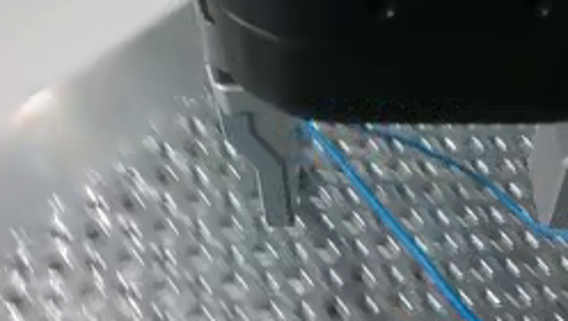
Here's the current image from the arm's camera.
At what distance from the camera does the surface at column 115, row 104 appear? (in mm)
Close to 355 mm.
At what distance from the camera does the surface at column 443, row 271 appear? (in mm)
Close to 314 mm.
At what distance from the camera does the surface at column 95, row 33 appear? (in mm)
Close to 381 mm.
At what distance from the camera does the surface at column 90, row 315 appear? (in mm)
Close to 294 mm.
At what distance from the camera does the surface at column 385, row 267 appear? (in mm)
Close to 314 mm.
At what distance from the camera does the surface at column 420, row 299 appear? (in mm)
Close to 306 mm.
